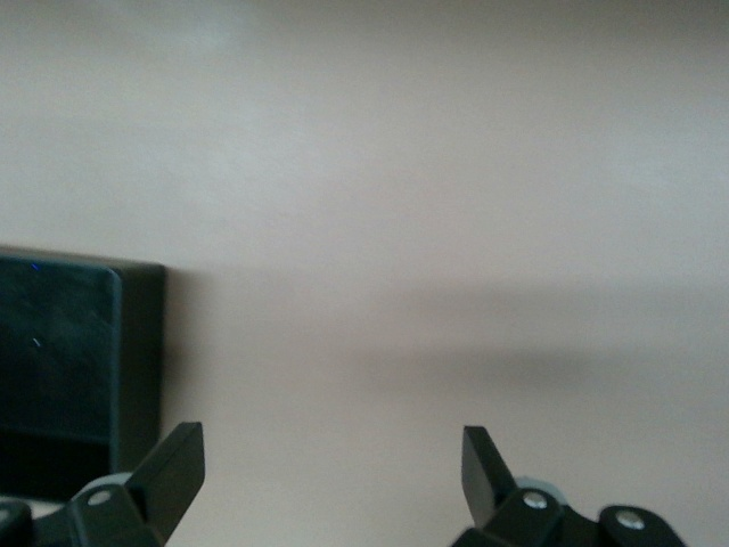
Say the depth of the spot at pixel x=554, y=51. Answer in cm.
I'd estimate 43.5cm.
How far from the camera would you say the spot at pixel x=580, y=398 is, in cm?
The camera is 47.2cm from the spot at pixel x=580, y=398.
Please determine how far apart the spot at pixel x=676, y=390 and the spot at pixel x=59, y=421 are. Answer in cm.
Approximately 69.3cm.
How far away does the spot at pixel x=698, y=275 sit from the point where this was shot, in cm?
Roughly 44.8cm from the viewpoint.
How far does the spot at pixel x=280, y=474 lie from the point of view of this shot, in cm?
50.9cm or so.
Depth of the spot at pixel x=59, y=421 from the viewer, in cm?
About 51.3cm from the camera.
